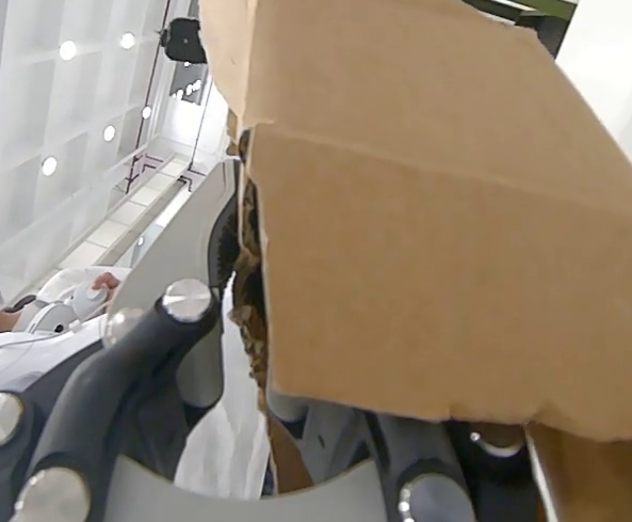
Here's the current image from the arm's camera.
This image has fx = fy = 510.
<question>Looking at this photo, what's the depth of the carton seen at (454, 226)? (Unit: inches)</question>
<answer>about 3.2 in</answer>
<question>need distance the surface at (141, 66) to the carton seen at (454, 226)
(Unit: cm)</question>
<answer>about 750.4 cm</answer>
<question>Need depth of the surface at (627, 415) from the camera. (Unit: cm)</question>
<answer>about 8.0 cm</answer>
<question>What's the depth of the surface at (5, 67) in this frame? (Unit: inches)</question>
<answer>about 172.7 in</answer>
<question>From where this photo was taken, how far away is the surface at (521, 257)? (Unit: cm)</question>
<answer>about 8.0 cm</answer>
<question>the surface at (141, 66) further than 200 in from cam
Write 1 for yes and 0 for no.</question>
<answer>1</answer>
